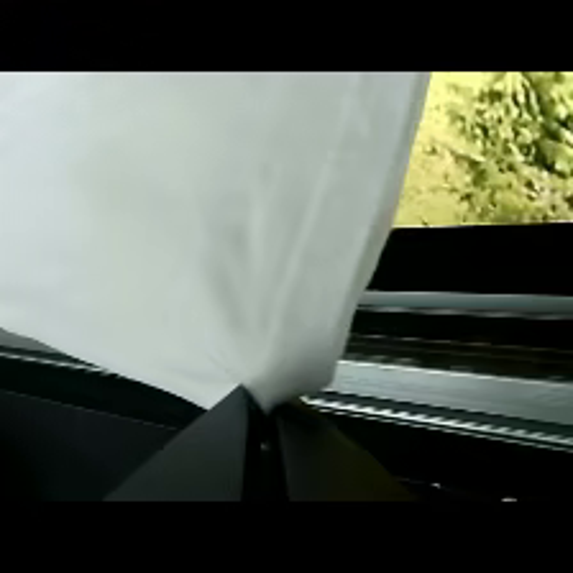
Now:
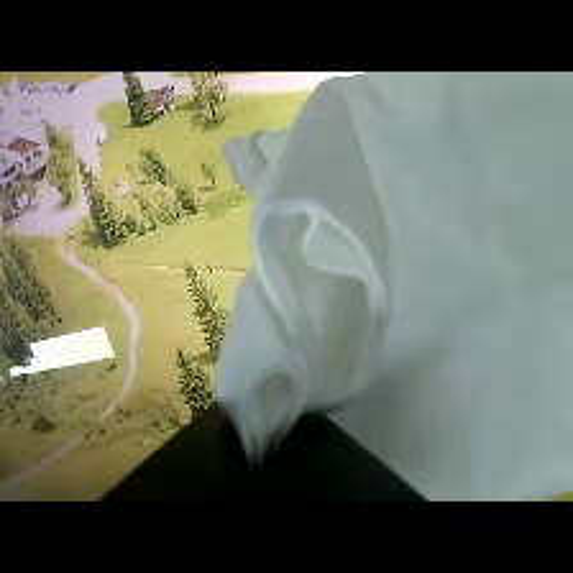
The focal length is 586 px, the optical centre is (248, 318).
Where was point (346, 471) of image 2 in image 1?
on the gripper
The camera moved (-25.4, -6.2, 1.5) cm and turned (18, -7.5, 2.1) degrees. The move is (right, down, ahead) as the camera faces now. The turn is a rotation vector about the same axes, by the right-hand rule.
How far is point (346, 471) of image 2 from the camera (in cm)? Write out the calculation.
In image 1: it moves with the camera, so can't triangulate
Depth: about 15.0 cm
